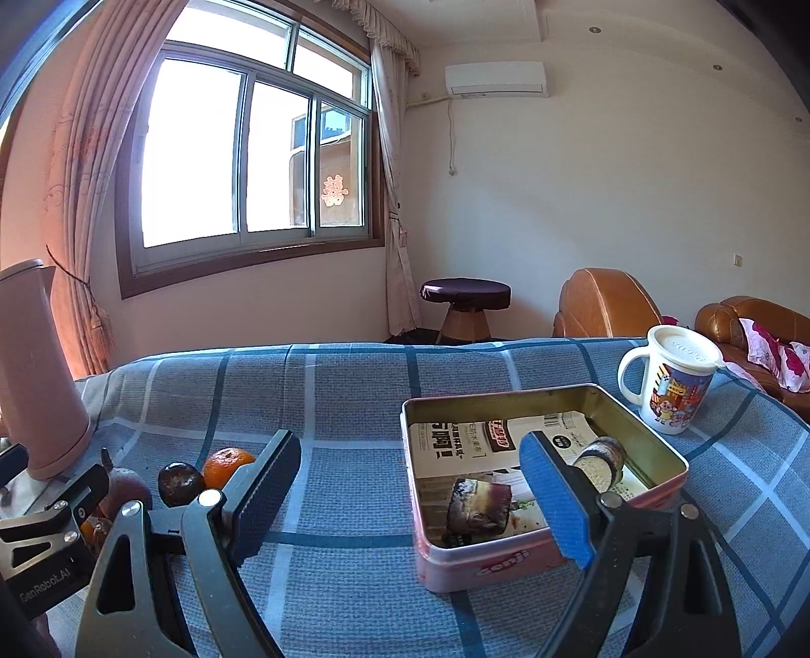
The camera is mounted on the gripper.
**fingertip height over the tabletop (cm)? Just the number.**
9.9

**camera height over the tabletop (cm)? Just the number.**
18.2

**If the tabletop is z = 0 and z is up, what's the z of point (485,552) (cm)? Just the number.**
4.2

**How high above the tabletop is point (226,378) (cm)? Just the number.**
4.1

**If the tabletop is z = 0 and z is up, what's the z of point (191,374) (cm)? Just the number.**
4.5

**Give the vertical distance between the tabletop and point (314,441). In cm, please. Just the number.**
0.0

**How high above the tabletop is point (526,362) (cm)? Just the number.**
4.4

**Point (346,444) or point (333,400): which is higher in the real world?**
point (333,400)

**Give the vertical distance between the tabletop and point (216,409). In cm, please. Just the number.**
2.0

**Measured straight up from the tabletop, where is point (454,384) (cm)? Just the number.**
3.1

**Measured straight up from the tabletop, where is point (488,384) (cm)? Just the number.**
3.0

